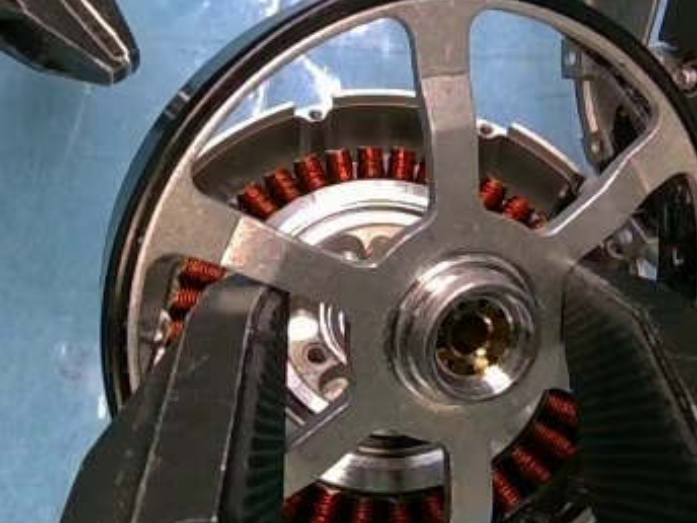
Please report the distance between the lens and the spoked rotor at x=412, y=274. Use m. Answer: Roughly 0.091 m
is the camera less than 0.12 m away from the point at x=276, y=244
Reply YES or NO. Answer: YES
